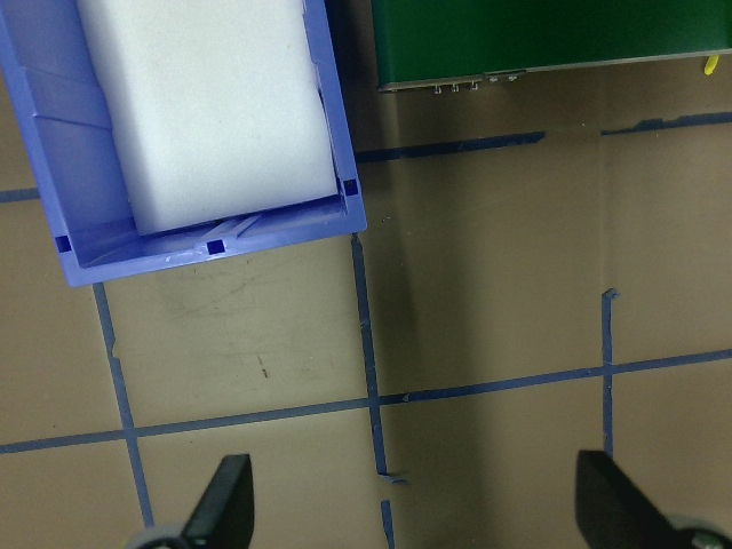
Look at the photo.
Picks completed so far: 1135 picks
(1) Depth reading at pixel (678,49)? Measure in inches. Roughly is fine. Format: JSON
Solution: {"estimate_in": 16}
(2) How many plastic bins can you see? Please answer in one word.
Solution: One
(3) I'm trying to figure out if pixel (275,38) or pixel (381,224) is closer to the camera. Which? Format: JSON
Solution: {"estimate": "pixel (275,38)"}
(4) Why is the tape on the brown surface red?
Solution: It's actually blue.
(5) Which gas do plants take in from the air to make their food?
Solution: Carbon dioxide
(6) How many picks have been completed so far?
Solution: So far, 1135 picks have been completed.
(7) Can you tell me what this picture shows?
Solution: A view looking down at a brown surface marked with a grid of tape, with a plastic bin holding a white sheet, part of a green object at the top, and dark gripper fingers at the bottom.
(8) Next: the white liner at (206,114) or pixel (684,193), which is closer to the camera? Format: JSON
Solution: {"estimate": "white liner at (206,114)"}
